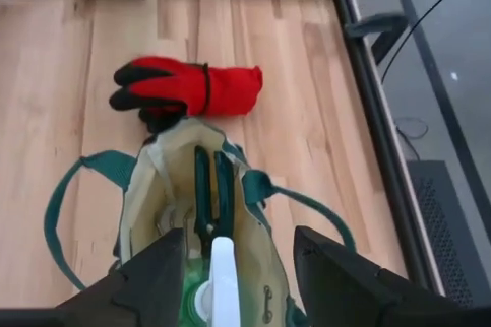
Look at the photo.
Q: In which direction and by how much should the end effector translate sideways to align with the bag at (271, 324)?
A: Right by 3.2 cm
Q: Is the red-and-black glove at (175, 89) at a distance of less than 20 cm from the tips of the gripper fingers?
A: No
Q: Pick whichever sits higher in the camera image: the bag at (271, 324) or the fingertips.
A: The fingertips
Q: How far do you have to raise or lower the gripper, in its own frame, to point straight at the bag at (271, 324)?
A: Down by 11.7 cm
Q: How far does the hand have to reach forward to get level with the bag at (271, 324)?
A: 8.5 cm
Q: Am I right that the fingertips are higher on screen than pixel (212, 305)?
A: Yes
